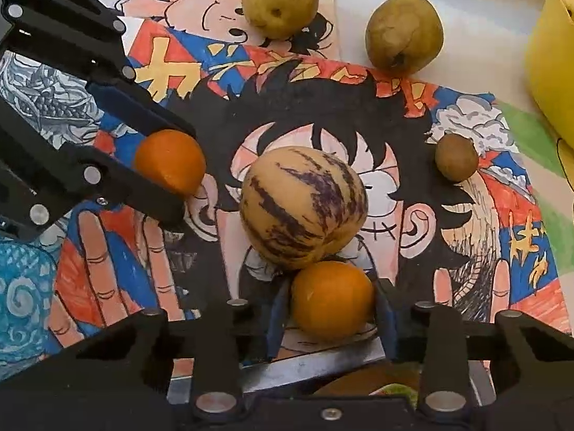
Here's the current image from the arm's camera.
If the box drawn around the brown fruit near 404,33 is expanded until it covers the striped melon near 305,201 too, which vertical edge of the box stays where it was, the left or right one? Return JSON.
=> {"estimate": "right"}
If the photo were cut along a vertical line running between the brown fruit near 404,33 and the striped melon, which piece would hold the striped melon, the right or left one? Return JSON.
=> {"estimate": "left"}
Of the statements the brown fruit near 404,33 is nearer or the striped melon is nearer, regarding closeness to the lens, which one holds? Return JSON.
=> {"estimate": "the striped melon is nearer"}
